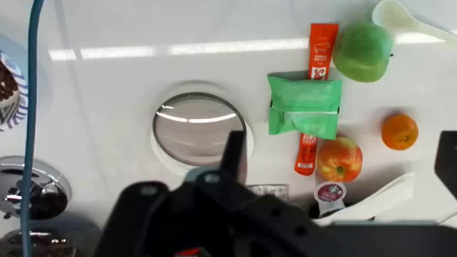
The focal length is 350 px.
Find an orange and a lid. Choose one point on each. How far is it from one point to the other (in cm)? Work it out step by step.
Orange: at (399, 132), depth: about 52.2 cm
Lid: at (198, 129), depth: about 52.7 cm
Difference across the image: about 29.7 cm
Depth difference = 52.7 - 52.2 = 0.5 cm
Distance = sqrt(difference across the image^2 + depth difference^2) = sqrt(29.7^2 + 0.5^2) = 29.7 cm
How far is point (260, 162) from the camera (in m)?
0.577
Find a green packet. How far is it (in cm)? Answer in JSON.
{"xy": [304, 105], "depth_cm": 50.2}
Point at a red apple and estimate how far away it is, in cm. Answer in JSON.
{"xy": [340, 158], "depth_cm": 53.9}
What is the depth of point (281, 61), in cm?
47.9
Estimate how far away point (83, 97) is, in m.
0.498
